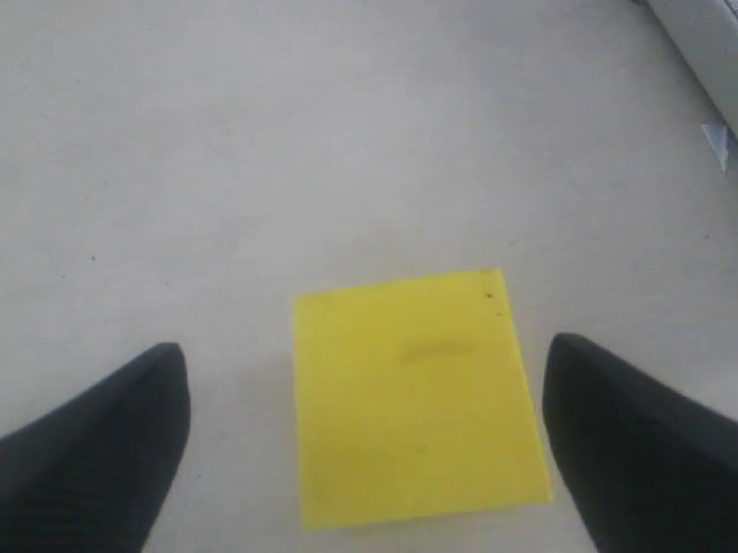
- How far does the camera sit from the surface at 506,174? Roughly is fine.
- I'd say 25 cm.
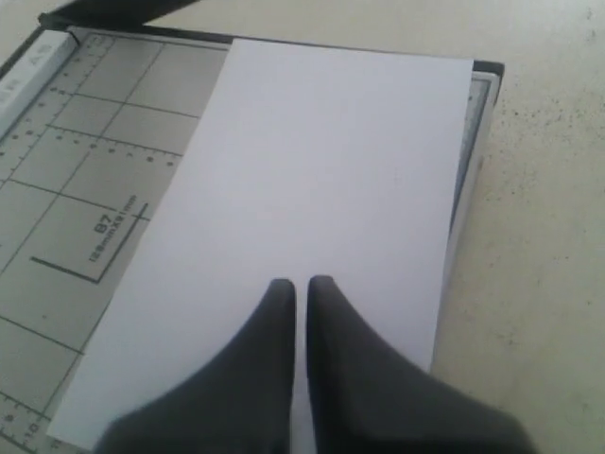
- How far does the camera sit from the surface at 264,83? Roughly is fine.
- I'd say 20 cm.
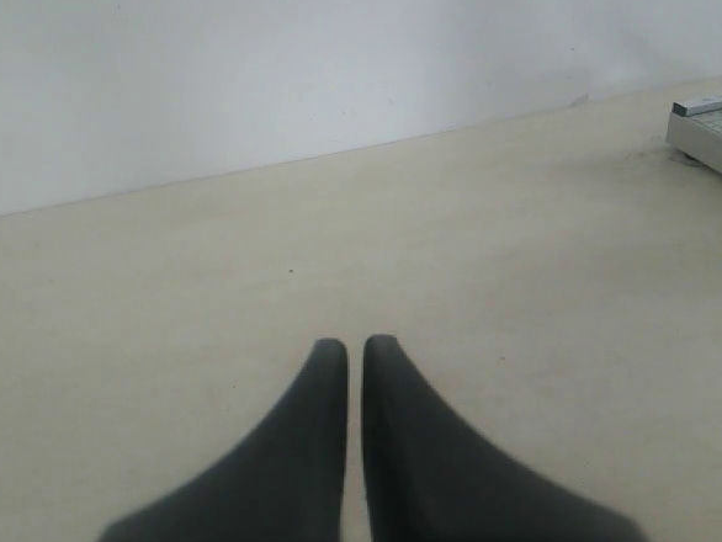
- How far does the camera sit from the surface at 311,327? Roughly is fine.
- I'd say 43 cm.
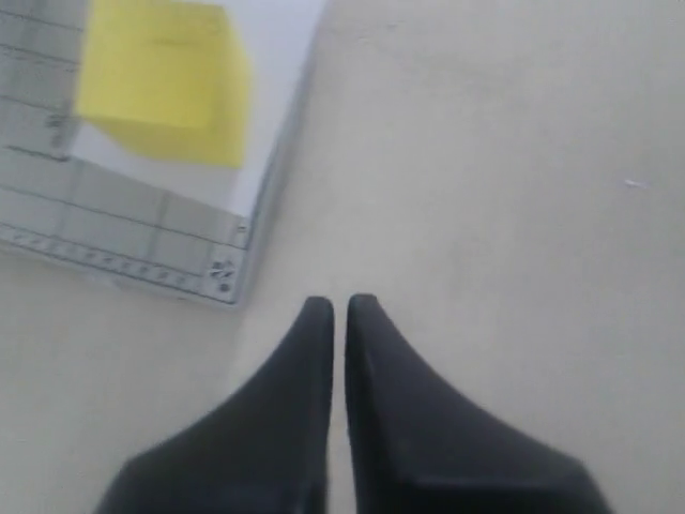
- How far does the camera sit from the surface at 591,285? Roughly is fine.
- I'd say 31 cm.
